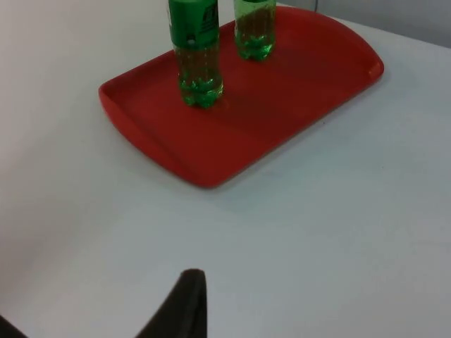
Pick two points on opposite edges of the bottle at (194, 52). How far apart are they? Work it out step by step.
True size ≈ 5.4 cm
Endpoints: (176, 54), (219, 51)
Size in the image = √((219 - 176)² + (54 - 51)²) = 43 px
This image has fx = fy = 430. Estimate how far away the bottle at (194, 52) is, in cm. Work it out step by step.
Distance = focal length · true size / size in the image = 430 · 5.4 / 43 = 54.0 cm
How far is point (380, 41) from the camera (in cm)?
69.0
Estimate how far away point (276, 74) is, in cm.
64.0
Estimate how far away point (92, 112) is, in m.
0.608
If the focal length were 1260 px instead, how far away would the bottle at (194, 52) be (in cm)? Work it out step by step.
Distance = focal length · true size / size in the image = 1260 · 5.4 / 43 = 158.2 cm
